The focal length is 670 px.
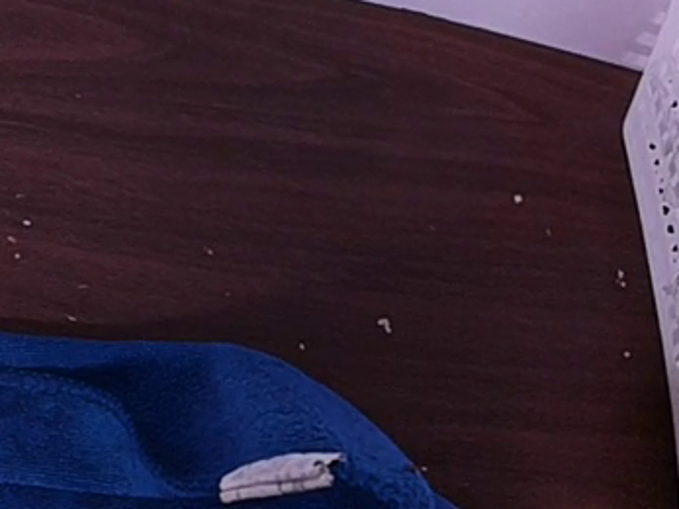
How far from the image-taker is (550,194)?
0.284 metres

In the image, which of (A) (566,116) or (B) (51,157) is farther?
(A) (566,116)

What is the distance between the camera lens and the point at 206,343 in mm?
216

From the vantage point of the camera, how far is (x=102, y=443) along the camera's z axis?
0.645ft

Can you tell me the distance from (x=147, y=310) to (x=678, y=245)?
0.203m

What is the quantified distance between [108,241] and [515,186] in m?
0.170

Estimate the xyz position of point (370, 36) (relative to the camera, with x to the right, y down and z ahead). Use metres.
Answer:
(0.014, -0.101, 0.298)

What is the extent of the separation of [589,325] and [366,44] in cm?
16.0

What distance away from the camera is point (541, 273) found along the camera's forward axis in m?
0.267

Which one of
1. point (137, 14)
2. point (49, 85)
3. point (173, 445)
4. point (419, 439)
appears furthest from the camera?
point (137, 14)

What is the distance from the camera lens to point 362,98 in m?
0.282

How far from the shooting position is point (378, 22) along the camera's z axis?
30.4 centimetres

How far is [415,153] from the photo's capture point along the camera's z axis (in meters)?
0.277

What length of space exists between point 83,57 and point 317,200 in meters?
0.118

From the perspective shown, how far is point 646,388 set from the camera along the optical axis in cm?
25.6

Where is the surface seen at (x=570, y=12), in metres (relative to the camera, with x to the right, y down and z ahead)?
(0.115, -0.120, 0.303)

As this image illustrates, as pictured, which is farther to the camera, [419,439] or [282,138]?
[282,138]

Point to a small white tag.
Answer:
[282,474]
